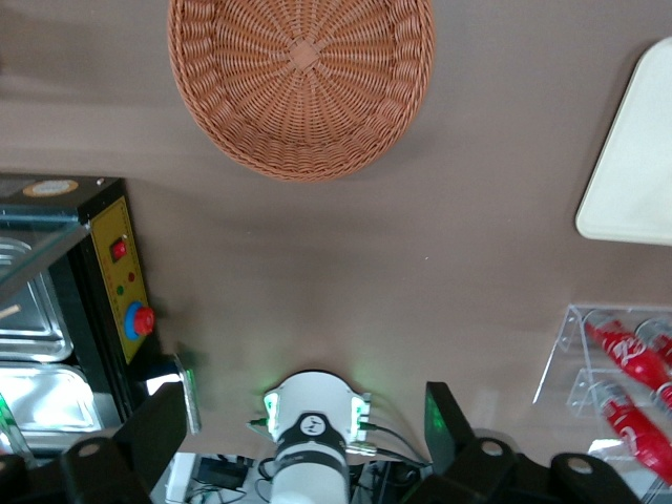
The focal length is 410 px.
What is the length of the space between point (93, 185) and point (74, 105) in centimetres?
10.7

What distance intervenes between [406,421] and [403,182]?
1.657ft

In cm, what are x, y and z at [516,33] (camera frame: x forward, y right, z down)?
(48.9, 21.4, -27.2)

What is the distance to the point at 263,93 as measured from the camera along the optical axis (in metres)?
0.51

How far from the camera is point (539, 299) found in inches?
26.70

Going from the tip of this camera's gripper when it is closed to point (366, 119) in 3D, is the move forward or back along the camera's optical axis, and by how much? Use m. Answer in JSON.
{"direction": "forward", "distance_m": 0.361}

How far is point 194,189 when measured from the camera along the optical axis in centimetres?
58.6

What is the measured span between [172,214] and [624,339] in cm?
70.7

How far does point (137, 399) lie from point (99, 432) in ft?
0.37

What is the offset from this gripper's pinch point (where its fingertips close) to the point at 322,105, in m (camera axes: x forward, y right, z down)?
(0.355, -0.008, -0.246)

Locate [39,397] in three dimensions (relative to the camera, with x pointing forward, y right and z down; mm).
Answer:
(646, -477, 223)

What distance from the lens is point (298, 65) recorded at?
49.6 cm

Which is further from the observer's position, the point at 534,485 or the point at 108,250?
the point at 108,250

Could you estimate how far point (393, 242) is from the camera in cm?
62.7

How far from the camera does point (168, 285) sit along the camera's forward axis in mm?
666

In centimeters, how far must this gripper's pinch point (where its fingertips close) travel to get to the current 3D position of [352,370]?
61.4

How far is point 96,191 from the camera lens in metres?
0.52

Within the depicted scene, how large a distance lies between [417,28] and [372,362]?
1.764 ft

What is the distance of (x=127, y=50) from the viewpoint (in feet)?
1.64

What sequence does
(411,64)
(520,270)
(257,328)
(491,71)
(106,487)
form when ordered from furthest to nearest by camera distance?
(257,328)
(520,270)
(491,71)
(411,64)
(106,487)

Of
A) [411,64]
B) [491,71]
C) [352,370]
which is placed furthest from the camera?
[352,370]

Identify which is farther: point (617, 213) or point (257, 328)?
point (257, 328)

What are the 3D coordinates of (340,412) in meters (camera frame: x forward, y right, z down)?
(0.699, 0.003, 0.266)

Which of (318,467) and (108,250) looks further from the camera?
(318,467)

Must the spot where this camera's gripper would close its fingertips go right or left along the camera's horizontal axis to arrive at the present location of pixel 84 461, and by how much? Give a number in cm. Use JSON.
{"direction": "left", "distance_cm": 5.1}

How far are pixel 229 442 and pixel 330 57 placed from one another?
2.506ft

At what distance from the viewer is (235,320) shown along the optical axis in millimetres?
701
